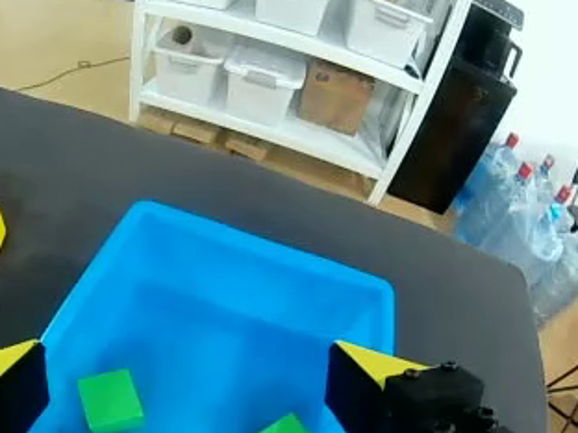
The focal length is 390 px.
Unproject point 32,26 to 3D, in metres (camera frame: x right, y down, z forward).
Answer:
(-1.656, -1.313, 1.994)

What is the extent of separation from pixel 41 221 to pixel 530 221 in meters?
1.422

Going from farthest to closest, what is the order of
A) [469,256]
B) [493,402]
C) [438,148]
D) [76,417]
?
1. [438,148]
2. [469,256]
3. [493,402]
4. [76,417]

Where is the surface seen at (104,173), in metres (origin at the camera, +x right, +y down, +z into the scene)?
(-0.170, -0.041, 0.334)

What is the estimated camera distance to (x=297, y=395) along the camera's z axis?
0.241m

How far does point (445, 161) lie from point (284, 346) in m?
1.451

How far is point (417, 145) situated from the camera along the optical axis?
4.915 feet

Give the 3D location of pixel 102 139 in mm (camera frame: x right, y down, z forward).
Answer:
(-189, -81, 366)

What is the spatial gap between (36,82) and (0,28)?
95.8 cm

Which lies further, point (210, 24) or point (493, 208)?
point (493, 208)

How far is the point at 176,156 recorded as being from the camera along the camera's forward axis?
0.379 metres

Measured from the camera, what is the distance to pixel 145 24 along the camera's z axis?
1284 mm

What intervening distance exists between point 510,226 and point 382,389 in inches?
54.96

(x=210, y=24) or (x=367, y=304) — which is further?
(x=210, y=24)

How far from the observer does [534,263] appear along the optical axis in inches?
43.45

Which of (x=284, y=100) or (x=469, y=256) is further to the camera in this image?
(x=284, y=100)

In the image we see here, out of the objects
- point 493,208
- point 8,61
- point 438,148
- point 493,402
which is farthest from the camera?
point 8,61

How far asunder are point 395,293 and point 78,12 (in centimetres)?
299.4

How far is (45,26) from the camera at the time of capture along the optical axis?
2032 millimetres

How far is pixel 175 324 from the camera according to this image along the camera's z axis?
9.79 inches

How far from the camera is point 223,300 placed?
26.6 cm

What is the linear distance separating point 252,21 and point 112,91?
85.1cm

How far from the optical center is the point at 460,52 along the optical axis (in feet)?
4.226
